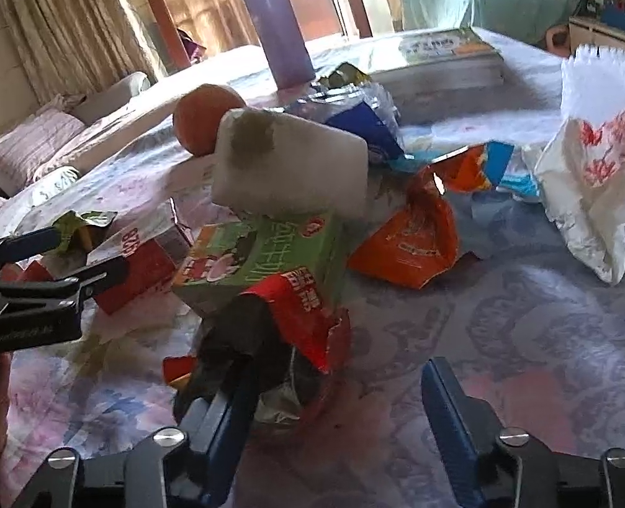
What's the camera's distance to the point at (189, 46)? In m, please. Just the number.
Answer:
3.036
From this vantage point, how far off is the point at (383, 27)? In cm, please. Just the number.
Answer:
237.5
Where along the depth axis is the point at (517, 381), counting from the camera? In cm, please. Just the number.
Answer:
12.2
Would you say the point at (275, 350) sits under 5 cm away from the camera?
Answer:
No
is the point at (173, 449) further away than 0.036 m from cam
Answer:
Yes
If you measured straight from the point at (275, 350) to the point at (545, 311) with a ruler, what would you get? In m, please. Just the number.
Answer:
0.111
